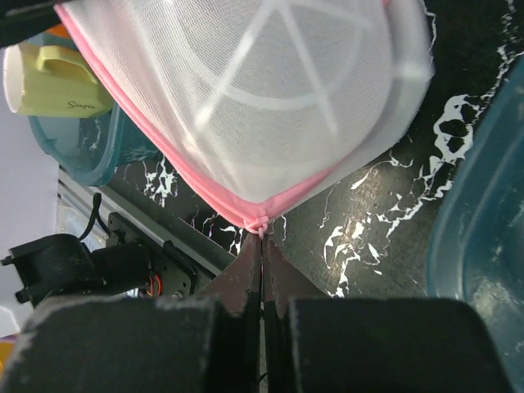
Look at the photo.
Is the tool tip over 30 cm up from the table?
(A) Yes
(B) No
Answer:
(B) No
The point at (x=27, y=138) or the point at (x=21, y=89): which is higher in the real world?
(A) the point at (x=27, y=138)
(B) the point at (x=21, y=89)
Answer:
(B) the point at (x=21, y=89)
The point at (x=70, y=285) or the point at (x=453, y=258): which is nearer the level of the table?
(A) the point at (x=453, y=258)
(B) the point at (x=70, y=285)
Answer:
(A) the point at (x=453, y=258)
